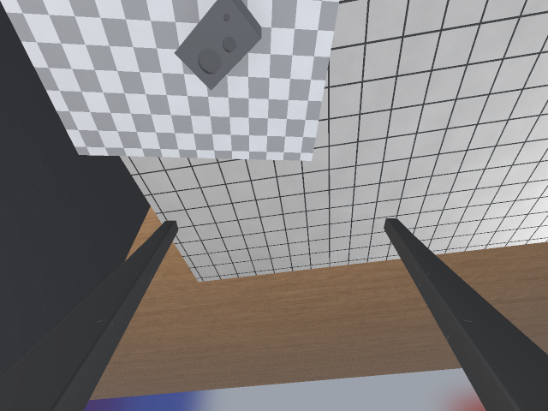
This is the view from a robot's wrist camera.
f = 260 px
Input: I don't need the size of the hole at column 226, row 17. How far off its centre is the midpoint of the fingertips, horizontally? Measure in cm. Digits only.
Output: 7.4
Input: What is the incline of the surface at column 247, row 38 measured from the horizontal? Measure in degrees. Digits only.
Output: 0
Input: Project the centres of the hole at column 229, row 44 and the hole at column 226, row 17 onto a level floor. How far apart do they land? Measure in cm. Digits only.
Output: 2.5
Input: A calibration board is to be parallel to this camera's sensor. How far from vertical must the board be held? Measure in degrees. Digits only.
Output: 48
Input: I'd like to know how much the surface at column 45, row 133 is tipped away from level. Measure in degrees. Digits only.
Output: 90
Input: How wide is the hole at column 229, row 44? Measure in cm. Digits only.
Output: 1.6
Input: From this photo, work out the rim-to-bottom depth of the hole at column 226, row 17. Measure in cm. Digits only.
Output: 0.5
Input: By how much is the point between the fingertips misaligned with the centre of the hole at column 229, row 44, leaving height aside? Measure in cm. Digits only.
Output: 5.6
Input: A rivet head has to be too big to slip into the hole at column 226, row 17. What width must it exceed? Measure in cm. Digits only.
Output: 0.7
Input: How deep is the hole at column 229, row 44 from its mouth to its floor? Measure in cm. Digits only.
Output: 0.9
